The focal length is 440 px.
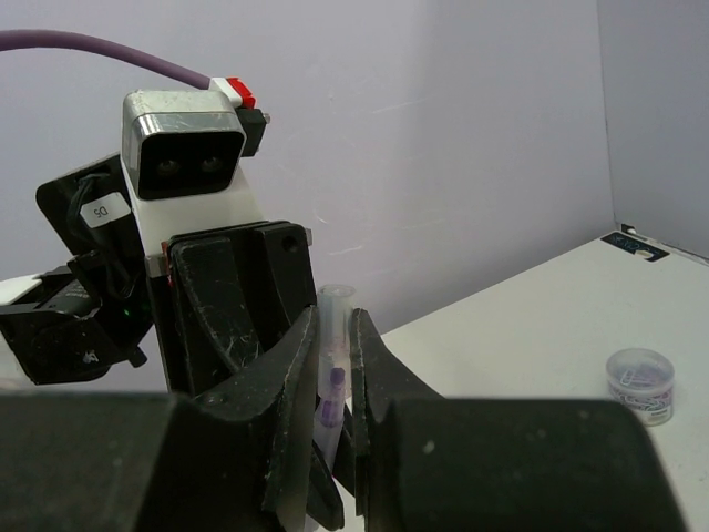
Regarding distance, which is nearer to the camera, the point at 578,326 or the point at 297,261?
the point at 297,261

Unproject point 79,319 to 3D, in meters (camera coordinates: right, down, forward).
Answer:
(-0.166, 0.028, 0.259)

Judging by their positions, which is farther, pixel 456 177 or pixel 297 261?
pixel 456 177

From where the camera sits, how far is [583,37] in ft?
2.122

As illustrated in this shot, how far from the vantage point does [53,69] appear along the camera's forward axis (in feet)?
1.676

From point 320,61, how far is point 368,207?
0.217 metres

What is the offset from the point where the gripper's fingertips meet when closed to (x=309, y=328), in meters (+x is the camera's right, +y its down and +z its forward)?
(-0.007, -0.001, -0.026)

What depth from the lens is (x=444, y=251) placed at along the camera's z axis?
73.5 centimetres

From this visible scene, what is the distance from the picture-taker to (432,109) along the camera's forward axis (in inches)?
25.18

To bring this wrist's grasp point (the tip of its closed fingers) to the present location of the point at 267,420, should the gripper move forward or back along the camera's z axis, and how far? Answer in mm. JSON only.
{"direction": "back", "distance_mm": 90}

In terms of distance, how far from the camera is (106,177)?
227 millimetres

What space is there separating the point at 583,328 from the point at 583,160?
314mm

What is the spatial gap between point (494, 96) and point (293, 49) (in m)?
0.306

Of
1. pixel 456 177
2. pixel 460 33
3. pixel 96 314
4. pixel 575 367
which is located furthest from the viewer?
pixel 456 177

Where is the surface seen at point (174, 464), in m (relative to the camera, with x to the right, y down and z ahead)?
(-0.015, 0.016, 0.037)

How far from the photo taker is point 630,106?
65.2cm

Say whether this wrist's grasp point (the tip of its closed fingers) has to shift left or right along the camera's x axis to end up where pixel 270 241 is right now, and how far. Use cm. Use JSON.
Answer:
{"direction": "left", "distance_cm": 3.1}

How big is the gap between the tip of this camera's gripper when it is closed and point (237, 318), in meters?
0.051

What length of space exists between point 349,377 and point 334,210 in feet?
1.746

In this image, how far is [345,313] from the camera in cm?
14.3

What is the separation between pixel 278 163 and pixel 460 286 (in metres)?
0.376

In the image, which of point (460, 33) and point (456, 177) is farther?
point (456, 177)

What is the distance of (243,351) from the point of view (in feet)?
0.572

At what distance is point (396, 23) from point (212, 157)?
0.509 meters

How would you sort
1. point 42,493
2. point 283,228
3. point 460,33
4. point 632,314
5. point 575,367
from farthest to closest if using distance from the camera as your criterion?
point 460,33 > point 632,314 > point 575,367 > point 283,228 > point 42,493

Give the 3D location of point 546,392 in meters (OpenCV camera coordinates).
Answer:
(0.227, 0.142, 0.510)

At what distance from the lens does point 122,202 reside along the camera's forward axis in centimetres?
23.2
